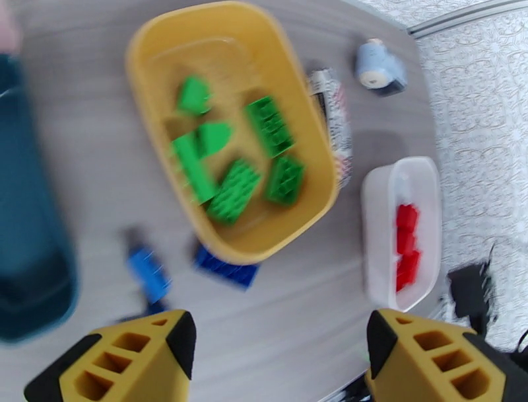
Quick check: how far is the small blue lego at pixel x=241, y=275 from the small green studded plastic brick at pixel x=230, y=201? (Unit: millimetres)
Looks like 80 mm.
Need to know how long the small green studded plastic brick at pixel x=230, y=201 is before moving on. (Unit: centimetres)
Roughly 6.5 cm.
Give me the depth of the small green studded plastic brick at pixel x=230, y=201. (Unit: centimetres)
Depth: 27.9 cm.
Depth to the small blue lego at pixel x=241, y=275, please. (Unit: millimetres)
About 288 mm.
